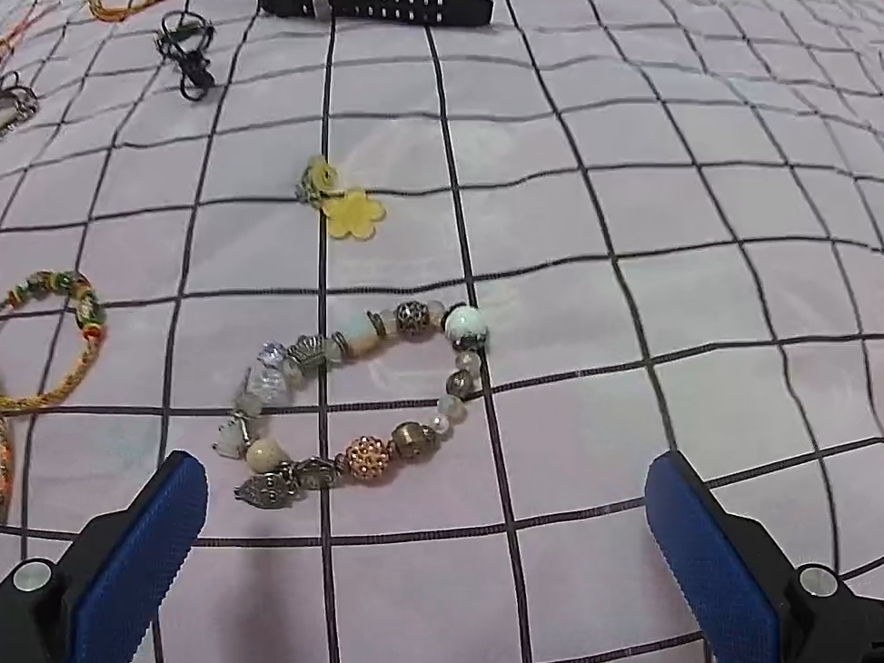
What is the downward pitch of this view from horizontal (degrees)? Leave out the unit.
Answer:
61
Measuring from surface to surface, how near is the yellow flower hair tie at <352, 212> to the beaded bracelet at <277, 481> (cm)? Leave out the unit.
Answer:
3.1
